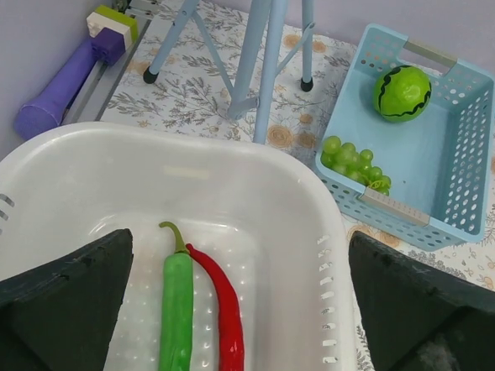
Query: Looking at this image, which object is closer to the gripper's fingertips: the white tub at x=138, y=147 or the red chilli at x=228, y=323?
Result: the white tub
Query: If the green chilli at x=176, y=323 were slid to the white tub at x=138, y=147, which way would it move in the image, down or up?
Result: up
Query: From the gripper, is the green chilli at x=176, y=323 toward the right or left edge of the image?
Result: left
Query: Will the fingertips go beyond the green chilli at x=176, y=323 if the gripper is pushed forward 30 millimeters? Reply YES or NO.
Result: NO
